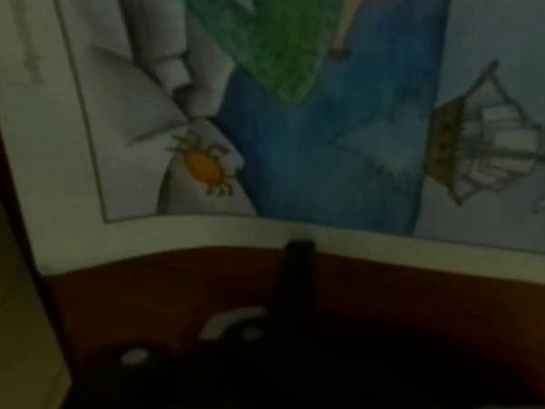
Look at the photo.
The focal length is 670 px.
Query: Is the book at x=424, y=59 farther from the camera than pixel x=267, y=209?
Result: No.
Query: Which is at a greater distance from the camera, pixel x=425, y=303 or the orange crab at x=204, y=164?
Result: Pixel x=425, y=303.
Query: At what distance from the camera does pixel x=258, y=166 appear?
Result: 15.3cm.
